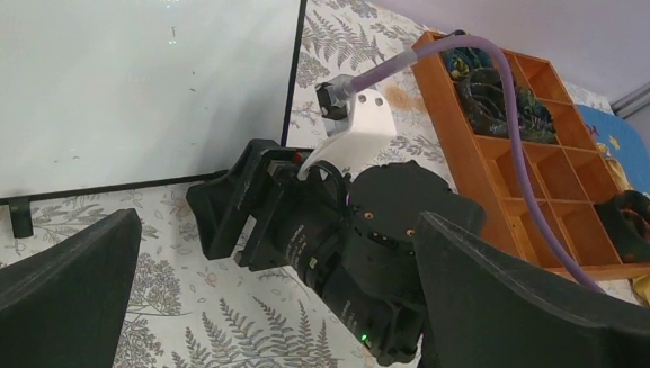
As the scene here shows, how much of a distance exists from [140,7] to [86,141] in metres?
0.10

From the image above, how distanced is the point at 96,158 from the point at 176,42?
0.10 metres

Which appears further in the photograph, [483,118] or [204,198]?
[483,118]

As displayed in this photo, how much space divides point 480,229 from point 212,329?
0.23 m

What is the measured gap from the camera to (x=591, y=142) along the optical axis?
28.76 inches

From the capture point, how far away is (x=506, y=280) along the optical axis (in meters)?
0.10

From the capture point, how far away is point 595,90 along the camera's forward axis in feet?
3.08

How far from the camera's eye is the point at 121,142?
354mm

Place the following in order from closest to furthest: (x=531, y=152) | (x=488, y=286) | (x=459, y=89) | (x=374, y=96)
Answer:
1. (x=488, y=286)
2. (x=374, y=96)
3. (x=459, y=89)
4. (x=531, y=152)

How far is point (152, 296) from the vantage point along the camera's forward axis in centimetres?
37.2

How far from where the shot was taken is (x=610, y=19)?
2.579 feet

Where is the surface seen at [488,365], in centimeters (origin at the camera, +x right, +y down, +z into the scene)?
(3.3, 3.6, 10.2)

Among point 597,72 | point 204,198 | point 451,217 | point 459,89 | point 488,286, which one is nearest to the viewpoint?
point 488,286

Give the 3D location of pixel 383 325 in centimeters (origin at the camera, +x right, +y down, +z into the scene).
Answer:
(3.3, 8.1, 28.4)

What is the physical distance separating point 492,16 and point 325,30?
301mm

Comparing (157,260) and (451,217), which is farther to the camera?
(157,260)

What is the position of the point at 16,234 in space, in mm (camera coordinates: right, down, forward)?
(-219, 36, 327)

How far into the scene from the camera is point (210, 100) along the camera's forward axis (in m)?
0.38

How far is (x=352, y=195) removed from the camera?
25.5 centimetres

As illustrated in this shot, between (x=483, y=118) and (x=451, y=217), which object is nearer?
(x=451, y=217)

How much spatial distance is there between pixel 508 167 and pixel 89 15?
1.751 feet

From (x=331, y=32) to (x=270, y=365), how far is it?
1.417ft

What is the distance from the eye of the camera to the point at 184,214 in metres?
0.42
